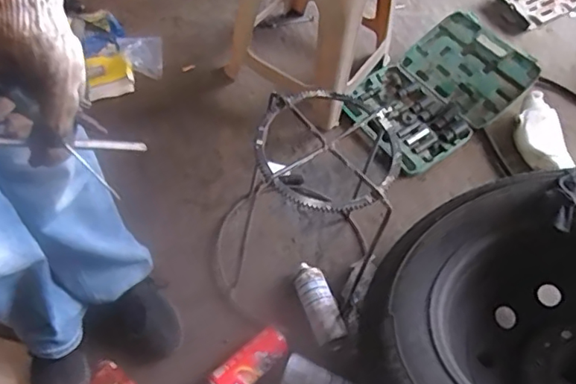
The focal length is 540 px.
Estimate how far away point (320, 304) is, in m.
1.10
